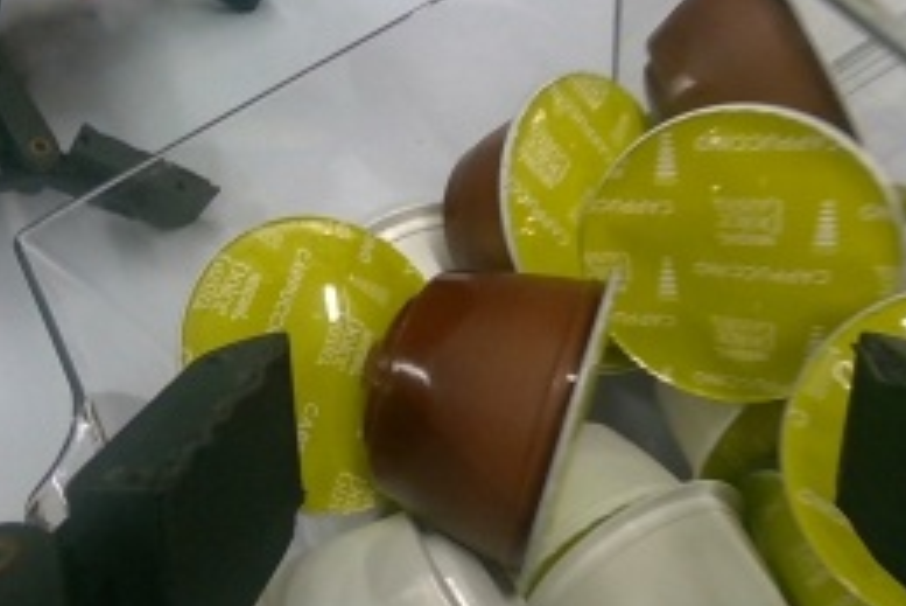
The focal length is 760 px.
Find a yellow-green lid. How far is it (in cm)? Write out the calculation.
Position in the image: (743, 211)
Edge pixels: (627, 349), (845, 138)
Size in the image = √((845 - 627)² + (349 - 138)²) = 303 px
True size ≈ 5.2 cm
Distance from the camera = focal length × true size / size in the image = 760 × 5.2 / 303 = 13.0 cm
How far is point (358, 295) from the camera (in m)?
0.136
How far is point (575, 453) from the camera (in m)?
0.146
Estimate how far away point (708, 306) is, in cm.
13.5
